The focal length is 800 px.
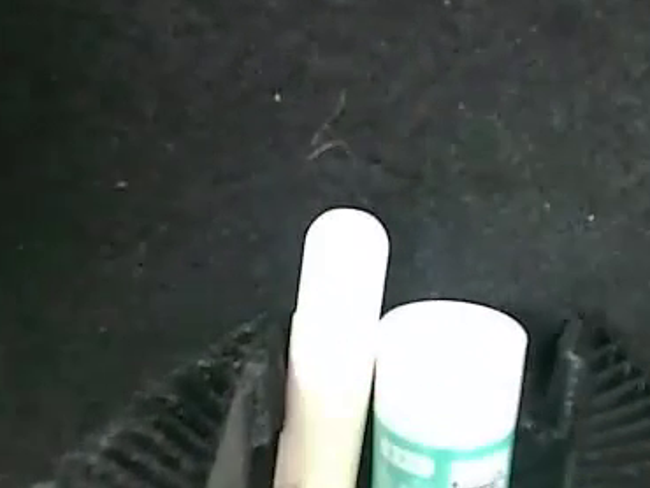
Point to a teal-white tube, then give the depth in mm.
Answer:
(440, 480), 114 mm

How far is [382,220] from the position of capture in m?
0.11

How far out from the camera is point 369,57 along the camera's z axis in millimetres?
104

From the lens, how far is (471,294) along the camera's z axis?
0.12m

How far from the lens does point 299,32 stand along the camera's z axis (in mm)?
103

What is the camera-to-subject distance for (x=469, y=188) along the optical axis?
11.1cm

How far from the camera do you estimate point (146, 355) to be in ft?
0.39

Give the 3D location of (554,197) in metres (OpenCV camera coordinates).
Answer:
(0.032, -0.007, 0.111)

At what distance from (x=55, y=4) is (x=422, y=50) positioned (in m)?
0.05

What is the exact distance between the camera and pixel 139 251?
11.4cm

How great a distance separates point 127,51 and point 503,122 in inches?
1.99

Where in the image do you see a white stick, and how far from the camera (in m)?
[332,408], 0.120 m

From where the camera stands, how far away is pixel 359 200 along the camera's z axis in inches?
4.41

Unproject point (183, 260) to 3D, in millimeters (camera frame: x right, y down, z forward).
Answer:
(-20, 2, 115)

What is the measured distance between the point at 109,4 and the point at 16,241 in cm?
3.6
